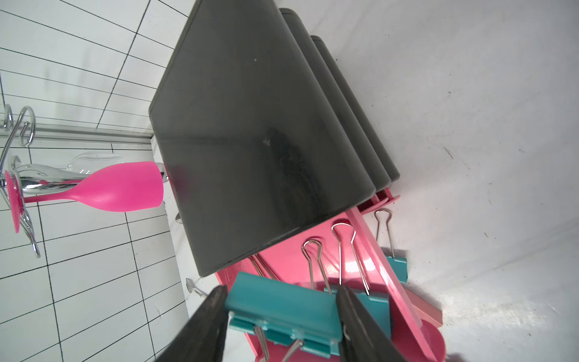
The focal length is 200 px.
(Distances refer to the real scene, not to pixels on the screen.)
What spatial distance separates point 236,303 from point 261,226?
6.4 cm

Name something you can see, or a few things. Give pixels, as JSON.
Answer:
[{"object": "teal binder clip", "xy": [282, 301]}]

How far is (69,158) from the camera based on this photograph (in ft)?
1.739

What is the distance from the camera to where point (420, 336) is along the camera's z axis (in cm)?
11.8

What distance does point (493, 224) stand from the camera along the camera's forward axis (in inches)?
7.85

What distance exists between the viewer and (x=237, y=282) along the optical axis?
3.47 inches

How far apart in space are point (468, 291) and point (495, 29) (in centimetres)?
24.2

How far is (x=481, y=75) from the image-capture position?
19.7cm

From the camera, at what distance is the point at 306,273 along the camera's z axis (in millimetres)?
189

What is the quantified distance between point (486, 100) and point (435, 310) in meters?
0.215

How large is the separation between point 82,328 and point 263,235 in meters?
0.641

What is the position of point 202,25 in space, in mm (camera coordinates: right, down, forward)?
(-62, -114, 159)

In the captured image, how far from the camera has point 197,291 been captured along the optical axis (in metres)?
0.565

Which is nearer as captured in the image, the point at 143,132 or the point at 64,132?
the point at 64,132

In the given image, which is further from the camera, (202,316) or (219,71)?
(219,71)

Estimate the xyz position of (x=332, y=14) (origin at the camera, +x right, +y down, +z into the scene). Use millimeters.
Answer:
(69, -215, 279)

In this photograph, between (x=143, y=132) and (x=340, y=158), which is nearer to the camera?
(x=340, y=158)

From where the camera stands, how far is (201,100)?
0.559ft
